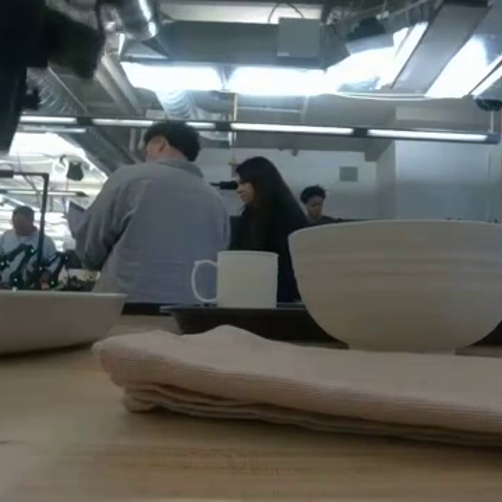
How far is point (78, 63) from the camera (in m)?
0.434
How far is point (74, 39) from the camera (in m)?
0.412
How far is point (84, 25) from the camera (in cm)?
41.8
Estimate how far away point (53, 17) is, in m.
0.406
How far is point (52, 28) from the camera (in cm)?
40.5
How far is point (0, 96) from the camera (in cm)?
37.0
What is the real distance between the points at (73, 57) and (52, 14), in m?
0.038
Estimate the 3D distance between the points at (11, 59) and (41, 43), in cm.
7.2
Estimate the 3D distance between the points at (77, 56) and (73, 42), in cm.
1.5
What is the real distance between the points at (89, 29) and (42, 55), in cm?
5.7
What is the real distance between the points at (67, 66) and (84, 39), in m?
0.040
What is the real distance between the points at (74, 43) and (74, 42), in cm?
0.1
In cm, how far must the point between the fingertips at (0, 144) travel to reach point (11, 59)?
7.1
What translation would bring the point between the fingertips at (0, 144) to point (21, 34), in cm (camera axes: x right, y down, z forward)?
3.4, -8.1, -2.9
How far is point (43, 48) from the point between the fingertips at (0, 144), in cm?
10.4
